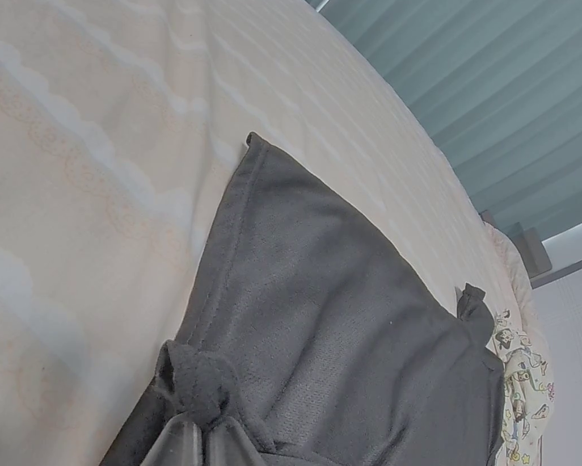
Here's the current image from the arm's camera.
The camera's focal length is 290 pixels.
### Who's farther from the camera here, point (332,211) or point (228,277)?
Point (332,211).

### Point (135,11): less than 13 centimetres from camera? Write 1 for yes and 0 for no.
0

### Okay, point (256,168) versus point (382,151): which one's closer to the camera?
Point (256,168).

